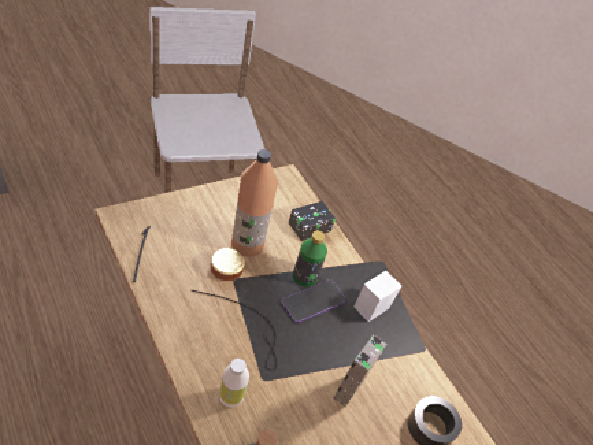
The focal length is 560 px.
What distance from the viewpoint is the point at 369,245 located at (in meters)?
2.807

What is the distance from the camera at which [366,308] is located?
1383 mm

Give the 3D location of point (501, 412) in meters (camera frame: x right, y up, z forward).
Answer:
(0.866, -0.801, 2.289)

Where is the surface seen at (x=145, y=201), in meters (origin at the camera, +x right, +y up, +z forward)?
(-0.411, 0.054, 1.533)

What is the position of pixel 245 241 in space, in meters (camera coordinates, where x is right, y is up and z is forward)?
(-0.129, -0.051, 1.426)

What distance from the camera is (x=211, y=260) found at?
1.395 m

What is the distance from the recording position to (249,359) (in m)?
1.260

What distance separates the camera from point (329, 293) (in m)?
1.426

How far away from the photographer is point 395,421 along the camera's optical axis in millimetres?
1222

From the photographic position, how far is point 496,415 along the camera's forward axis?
2.275m

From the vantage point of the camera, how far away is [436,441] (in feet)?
3.793

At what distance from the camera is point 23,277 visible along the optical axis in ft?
7.548
